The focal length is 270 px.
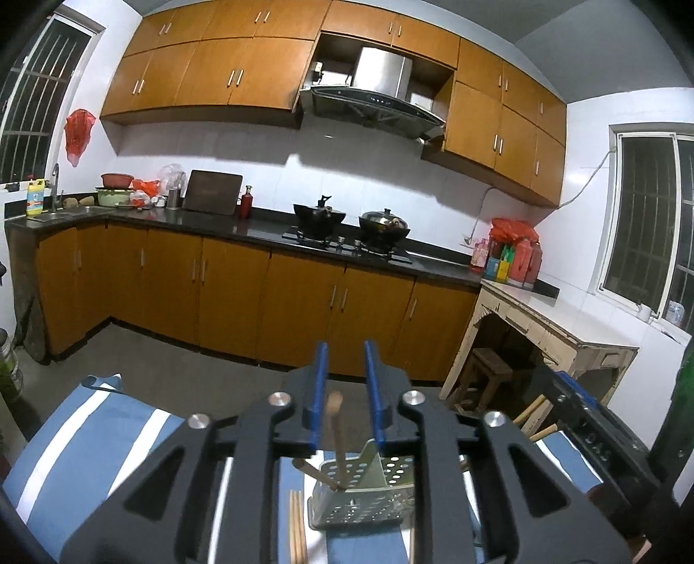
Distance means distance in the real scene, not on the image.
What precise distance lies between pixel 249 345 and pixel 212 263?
1.677 ft

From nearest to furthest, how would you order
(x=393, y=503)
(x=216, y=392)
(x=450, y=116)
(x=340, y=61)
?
(x=393, y=503) < (x=216, y=392) < (x=450, y=116) < (x=340, y=61)

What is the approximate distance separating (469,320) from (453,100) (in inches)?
54.52

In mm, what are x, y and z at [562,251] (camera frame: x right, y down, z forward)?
(1615, -232, 1492)

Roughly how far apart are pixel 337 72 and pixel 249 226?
1299mm

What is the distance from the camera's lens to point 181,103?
1.15 m

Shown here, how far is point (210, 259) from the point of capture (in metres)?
1.25

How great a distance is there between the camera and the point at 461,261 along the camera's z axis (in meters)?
1.96

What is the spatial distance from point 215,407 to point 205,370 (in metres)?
0.30

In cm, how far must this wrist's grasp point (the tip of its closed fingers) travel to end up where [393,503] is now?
22.5

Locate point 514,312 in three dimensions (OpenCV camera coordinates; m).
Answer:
(0.782, 0.136, 1.057)

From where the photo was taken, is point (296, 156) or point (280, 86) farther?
point (296, 156)

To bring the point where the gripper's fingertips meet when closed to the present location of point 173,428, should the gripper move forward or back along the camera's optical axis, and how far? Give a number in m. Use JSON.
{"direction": "forward", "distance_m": 0.177}

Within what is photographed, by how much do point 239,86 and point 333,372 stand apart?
71.76 inches

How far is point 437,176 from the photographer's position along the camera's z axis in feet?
5.84

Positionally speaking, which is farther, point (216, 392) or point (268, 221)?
point (268, 221)

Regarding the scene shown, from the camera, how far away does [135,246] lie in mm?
1180

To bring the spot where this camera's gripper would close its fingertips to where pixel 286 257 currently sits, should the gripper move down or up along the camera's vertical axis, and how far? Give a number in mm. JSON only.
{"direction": "up", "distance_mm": 163}

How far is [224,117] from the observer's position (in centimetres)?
142.9

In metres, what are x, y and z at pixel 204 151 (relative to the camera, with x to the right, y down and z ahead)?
(-1.041, -0.967, 1.580)

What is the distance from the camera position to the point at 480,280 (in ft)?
4.82

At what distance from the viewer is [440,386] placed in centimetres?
164.3

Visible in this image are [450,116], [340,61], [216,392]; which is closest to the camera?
[216,392]

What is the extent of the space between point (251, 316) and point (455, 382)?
1300 millimetres

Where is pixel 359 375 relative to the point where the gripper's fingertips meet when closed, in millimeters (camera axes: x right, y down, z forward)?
(79, 528, 1423)

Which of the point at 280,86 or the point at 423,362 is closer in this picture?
the point at 280,86

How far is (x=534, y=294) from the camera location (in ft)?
4.43
